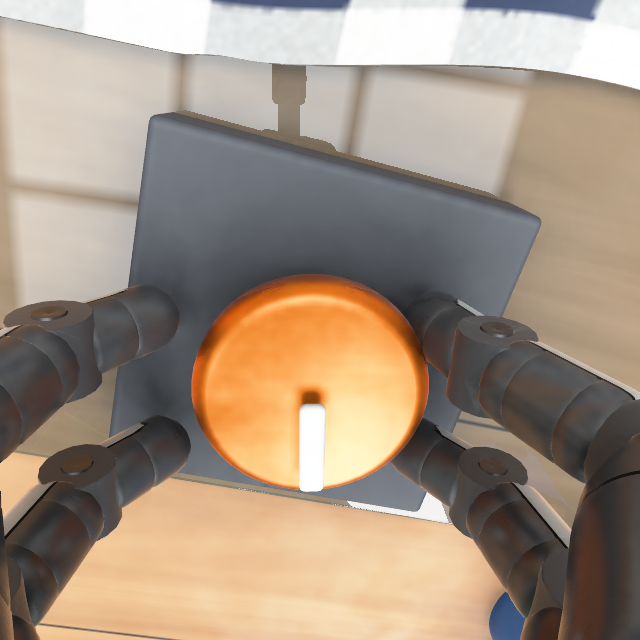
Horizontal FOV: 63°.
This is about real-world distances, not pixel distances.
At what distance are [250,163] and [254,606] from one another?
17.9 centimetres

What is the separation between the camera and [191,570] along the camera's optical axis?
20.3 cm

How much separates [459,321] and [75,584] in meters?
0.187

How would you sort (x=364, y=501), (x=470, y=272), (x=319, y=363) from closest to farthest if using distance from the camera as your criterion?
(x=319, y=363) → (x=470, y=272) → (x=364, y=501)

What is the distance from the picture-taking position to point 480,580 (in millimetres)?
214

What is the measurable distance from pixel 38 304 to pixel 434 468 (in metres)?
0.097

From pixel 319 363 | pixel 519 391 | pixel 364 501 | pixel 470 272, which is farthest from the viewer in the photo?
pixel 364 501

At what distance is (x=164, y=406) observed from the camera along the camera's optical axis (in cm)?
14.8

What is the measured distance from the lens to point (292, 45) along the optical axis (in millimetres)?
130

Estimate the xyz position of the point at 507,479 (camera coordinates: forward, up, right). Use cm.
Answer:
(12.0, -3.7, 4.3)

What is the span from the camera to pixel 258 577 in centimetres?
20.7

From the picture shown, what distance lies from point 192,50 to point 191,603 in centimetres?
20.0

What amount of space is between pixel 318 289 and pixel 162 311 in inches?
1.43

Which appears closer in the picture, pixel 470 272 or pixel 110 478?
pixel 110 478

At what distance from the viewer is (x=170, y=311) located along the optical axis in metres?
0.120

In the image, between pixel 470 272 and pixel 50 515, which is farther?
pixel 470 272

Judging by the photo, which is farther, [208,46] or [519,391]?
[208,46]

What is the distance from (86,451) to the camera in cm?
12.2

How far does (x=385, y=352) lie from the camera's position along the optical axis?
0.379 feet

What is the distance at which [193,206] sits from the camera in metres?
0.126

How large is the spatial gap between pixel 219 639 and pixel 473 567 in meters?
0.111

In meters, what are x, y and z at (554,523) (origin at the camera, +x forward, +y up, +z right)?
(0.107, -0.042, 0.048)

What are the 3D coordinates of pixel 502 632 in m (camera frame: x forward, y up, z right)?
(0.211, -0.127, 0.074)
